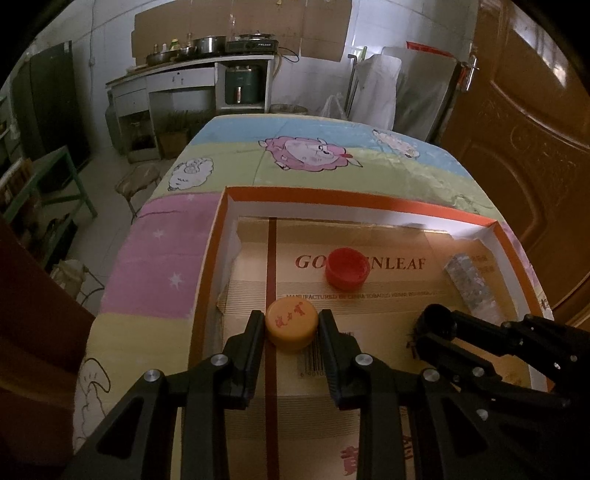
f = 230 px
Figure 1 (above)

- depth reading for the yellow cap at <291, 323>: 113mm
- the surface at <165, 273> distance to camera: 143mm
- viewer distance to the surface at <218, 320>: 126mm
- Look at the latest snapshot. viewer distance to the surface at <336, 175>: 244mm
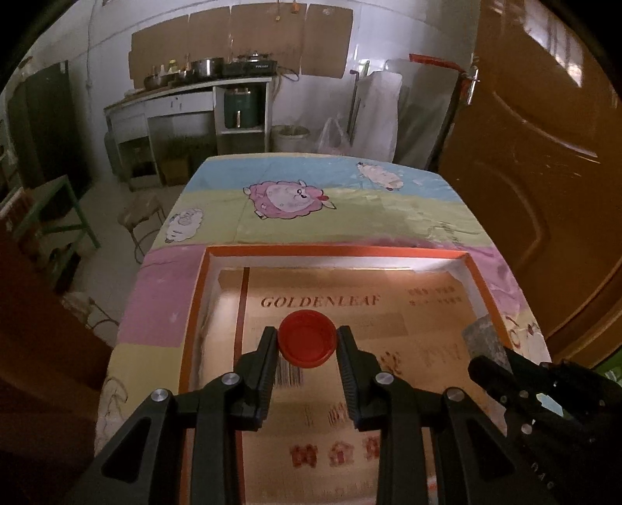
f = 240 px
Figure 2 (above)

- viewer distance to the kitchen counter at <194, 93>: 985mm
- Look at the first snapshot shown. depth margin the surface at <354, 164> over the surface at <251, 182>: 47mm
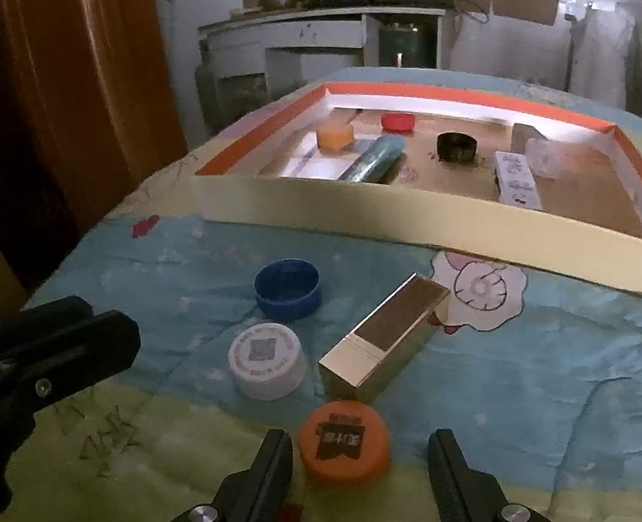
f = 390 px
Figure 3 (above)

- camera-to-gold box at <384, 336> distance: 135mm
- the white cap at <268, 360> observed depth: 140mm
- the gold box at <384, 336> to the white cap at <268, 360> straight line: 44mm
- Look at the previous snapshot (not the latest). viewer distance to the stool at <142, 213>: 868mm
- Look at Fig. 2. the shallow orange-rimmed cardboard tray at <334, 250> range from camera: 231mm
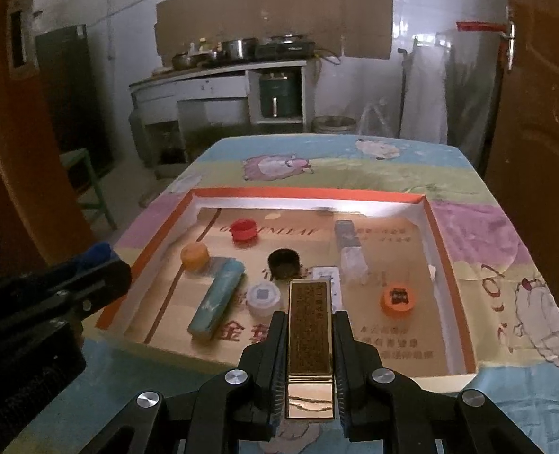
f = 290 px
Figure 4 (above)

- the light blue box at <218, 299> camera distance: 242mm
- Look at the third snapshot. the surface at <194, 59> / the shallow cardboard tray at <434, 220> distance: 2724mm
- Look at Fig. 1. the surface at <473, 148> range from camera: 565mm
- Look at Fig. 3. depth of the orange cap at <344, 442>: 109mm
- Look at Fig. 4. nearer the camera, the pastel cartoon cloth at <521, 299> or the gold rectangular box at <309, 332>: The gold rectangular box
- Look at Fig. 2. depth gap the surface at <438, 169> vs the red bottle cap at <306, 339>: 815mm
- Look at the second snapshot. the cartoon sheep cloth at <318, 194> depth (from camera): 344mm
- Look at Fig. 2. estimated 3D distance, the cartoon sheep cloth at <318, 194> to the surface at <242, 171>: 152mm
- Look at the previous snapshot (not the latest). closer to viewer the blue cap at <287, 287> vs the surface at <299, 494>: The surface at <299, 494>
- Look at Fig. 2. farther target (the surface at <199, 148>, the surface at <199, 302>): The surface at <199, 148>
